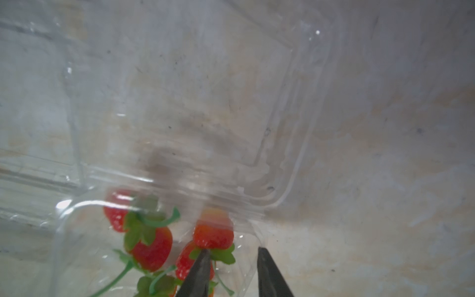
Given the container at <164, 99> and the red berry at <151, 256>, the closer one to the gripper is the red berry.
Relative to the gripper, the strawberry at <213, 234> is on the left.
The approach depth from the fingertips to the strawberry at <213, 234> is about 0.007 m.
